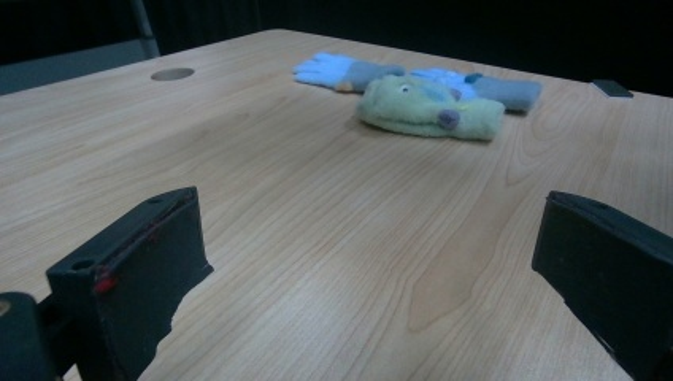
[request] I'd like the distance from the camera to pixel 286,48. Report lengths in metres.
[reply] Approx. 0.500 metres
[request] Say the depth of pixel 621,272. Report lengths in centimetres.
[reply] Approx. 6.6 centimetres
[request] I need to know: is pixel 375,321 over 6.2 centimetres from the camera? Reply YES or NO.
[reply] YES
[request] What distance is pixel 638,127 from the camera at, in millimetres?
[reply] Approx. 283 millimetres
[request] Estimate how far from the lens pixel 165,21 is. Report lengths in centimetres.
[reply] Approx. 138.2 centimetres
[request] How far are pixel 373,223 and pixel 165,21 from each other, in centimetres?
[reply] Approx. 155.2 centimetres
